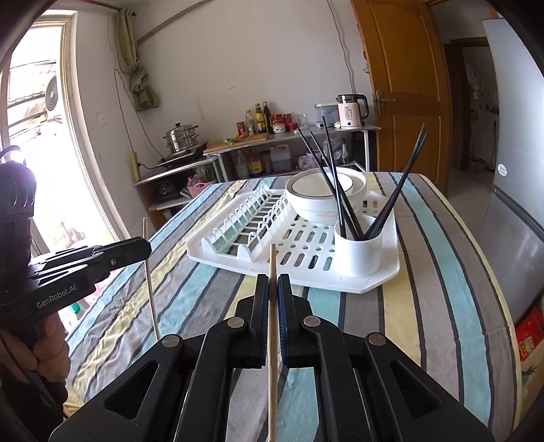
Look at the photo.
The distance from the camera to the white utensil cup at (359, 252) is 239 millimeters.
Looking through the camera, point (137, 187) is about 1407 millimeters away.
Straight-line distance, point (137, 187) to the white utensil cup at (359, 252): 1685 millimeters.
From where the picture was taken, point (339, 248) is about 259 millimeters away.
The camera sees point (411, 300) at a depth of 217 millimeters.
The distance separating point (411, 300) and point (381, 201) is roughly 248 millimeters.
